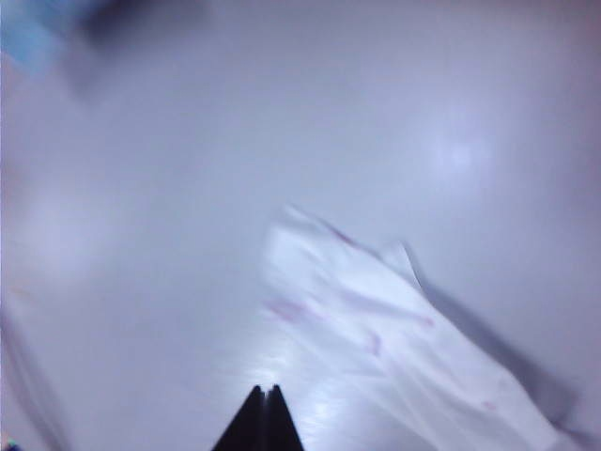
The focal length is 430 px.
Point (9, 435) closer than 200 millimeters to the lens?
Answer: Nope.
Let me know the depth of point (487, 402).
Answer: 208 millimeters from the camera.
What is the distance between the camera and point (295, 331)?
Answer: Somewhere near 251 millimeters.
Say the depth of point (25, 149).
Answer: Maybe 359 millimeters.
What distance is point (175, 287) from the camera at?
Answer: About 298 millimeters.
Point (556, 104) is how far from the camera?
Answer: I'd say 187 millimeters.
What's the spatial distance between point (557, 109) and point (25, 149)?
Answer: Roughly 385 millimeters in a straight line.
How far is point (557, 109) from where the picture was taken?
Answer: 187 millimeters.
